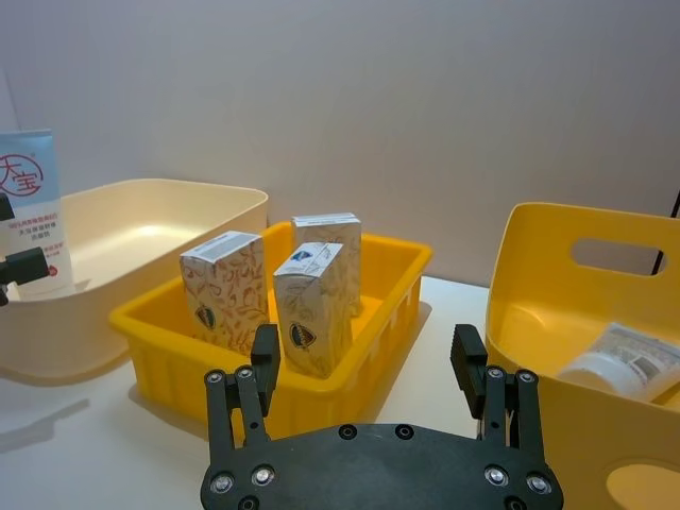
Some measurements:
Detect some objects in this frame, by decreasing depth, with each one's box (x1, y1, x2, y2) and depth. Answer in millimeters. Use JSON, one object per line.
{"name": "cream plastic bin", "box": [0, 180, 268, 384], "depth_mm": 609}
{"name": "yellow plastic basket", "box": [487, 204, 680, 510], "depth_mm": 436}
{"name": "small patterned carton", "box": [292, 212, 361, 316], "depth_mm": 386}
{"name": "white tube", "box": [0, 131, 74, 300], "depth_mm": 385}
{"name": "small patterned carton", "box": [181, 231, 269, 356], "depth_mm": 314}
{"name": "white tube", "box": [558, 323, 680, 402], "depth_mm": 300}
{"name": "small patterned carton", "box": [274, 242, 352, 378], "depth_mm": 285}
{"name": "yellow plastic basket", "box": [110, 223, 431, 438], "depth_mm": 275}

